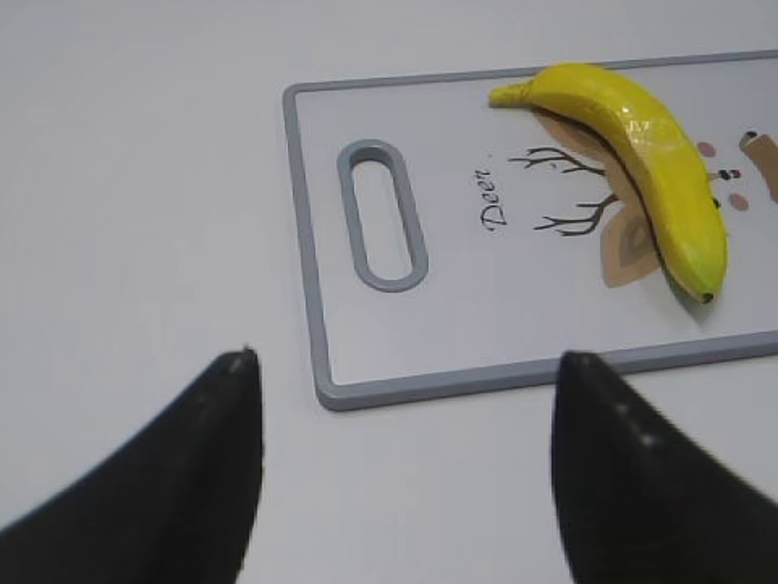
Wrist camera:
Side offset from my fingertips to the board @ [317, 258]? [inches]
1.7 in to the left
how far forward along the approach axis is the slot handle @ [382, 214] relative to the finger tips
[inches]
Around 12.5 in
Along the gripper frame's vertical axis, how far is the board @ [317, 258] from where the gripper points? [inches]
4.1 in down
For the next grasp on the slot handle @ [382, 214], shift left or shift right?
Left
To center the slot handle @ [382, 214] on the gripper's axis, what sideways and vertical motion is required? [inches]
0.4 in to the left, 3.6 in down
